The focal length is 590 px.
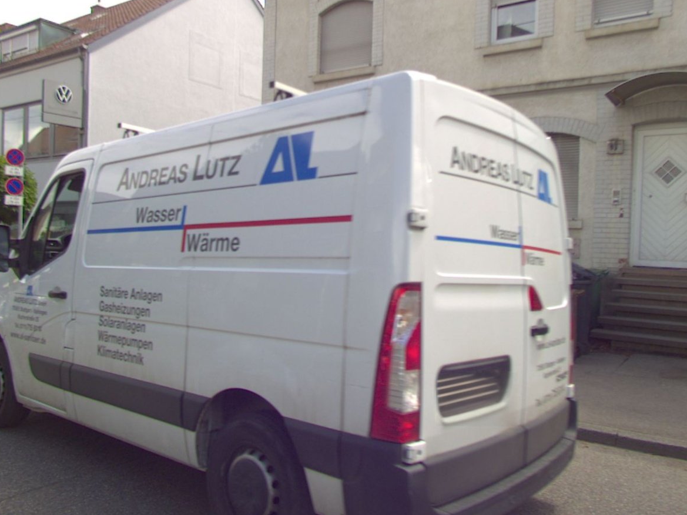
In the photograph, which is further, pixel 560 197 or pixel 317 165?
pixel 317 165

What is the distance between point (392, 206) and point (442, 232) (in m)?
0.25

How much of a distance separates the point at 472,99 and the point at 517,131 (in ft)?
0.90

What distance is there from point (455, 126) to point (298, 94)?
3.10 ft

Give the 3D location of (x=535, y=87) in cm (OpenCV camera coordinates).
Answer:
(66, -56, 201)

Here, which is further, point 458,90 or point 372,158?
point 372,158

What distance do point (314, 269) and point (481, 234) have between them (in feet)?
2.46

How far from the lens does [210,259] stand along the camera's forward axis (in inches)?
120

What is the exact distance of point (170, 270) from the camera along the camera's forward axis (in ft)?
10.6

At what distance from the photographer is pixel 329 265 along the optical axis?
8.19 feet

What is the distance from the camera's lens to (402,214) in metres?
2.31

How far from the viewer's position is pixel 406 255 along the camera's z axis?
2284mm

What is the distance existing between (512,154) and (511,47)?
0.41 meters

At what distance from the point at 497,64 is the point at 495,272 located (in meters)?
0.75

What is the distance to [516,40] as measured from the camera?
7.07ft

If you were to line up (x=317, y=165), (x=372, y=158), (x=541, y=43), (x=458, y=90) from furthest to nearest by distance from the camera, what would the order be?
1. (x=317, y=165)
2. (x=372, y=158)
3. (x=458, y=90)
4. (x=541, y=43)

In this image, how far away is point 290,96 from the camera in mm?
2901

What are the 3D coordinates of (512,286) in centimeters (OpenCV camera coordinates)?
(56, 10, 199)

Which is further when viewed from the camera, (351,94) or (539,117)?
(351,94)

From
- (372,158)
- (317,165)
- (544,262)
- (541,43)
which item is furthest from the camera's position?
(317,165)

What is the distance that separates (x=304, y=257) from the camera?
2669mm

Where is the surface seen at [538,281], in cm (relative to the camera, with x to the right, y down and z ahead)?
(63, 8, 192)

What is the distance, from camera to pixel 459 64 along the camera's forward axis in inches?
89.1
